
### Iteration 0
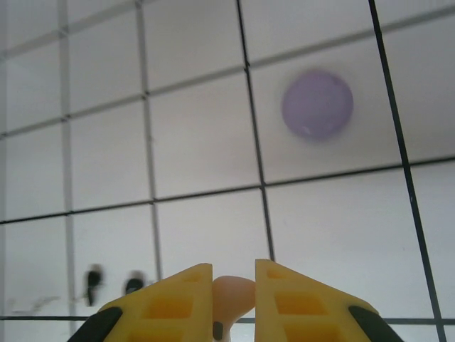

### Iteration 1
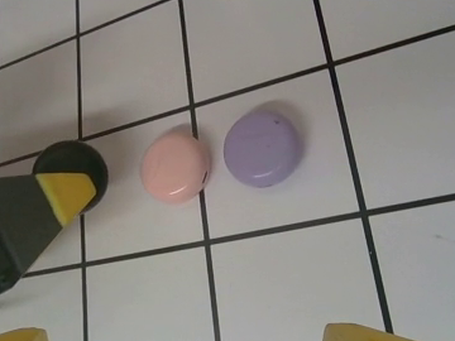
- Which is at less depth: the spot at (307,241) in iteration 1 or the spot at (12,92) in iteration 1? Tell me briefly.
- The spot at (307,241) in iteration 1 is closest.
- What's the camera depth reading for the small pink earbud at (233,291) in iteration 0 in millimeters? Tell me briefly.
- Roughly 92mm.
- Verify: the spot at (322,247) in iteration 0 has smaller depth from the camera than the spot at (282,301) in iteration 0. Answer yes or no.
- no
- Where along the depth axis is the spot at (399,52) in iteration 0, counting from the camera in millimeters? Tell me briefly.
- The depth is 198mm.
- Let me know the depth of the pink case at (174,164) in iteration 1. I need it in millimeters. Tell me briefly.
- The pink case at (174,164) in iteration 1 sits about 333mm away.
